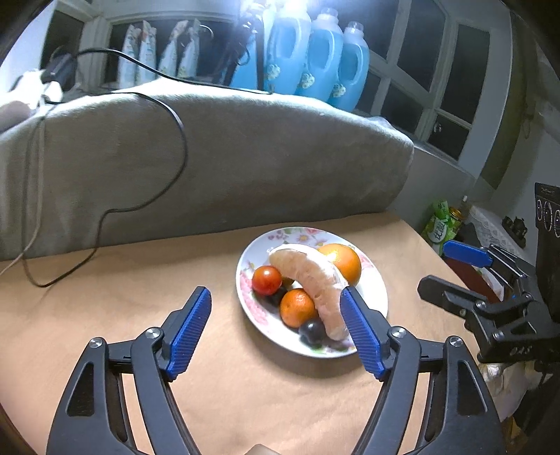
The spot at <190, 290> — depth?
approx. 218 mm
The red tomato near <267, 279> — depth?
approx. 204 mm
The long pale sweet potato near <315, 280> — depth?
approx. 188 mm
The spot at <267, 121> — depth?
approx. 222 mm
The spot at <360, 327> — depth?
approx. 85 mm
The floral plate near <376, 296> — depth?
approx. 233 mm
